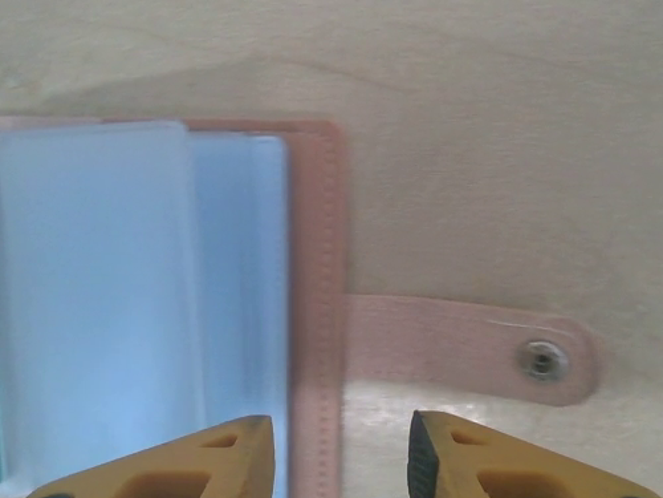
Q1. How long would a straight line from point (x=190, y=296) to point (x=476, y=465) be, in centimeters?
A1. I'd say 7.7 centimeters.

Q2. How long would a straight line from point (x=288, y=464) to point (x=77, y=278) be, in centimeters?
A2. I'd say 7.0 centimeters.

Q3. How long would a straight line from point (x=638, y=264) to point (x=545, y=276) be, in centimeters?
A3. I'd say 2.1 centimeters.

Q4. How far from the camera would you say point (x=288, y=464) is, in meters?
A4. Its depth is about 0.136 meters.

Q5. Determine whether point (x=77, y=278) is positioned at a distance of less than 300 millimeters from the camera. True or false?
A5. True

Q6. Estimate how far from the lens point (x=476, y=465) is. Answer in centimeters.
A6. Depth: 7.1 centimeters.

